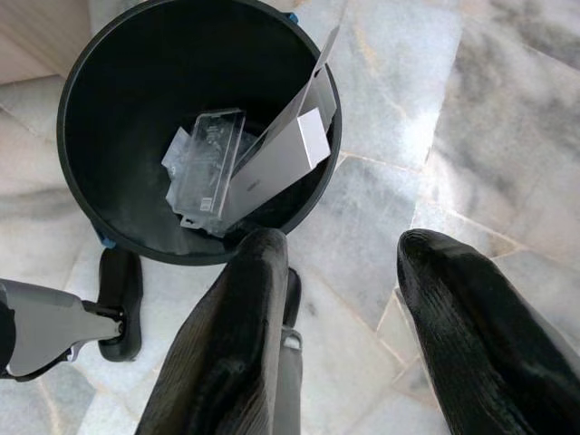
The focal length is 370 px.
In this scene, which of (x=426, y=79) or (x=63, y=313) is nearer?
(x=63, y=313)

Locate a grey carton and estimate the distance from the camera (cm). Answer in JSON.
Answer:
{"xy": [273, 169], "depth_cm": 41.6}

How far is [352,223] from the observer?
64.4 cm

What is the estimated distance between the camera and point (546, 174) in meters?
0.655

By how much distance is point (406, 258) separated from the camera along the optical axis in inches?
3.65

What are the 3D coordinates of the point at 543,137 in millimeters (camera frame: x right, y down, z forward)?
(460, -134, 658)

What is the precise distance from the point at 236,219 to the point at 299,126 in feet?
0.769

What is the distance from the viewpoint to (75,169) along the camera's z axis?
1.249 feet

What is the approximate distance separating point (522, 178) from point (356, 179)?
30.0cm

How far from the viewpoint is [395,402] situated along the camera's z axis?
626 millimetres

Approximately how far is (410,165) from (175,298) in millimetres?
479

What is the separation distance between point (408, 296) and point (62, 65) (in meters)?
0.675

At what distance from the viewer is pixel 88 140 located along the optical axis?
1.345 feet

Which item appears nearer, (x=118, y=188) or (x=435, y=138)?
(x=118, y=188)

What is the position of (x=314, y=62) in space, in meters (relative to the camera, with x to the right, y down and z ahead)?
(0.027, -0.163, 0.398)

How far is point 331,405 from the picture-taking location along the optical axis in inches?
24.66

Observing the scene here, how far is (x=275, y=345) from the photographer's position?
7.0cm

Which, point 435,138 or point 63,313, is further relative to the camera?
point 435,138
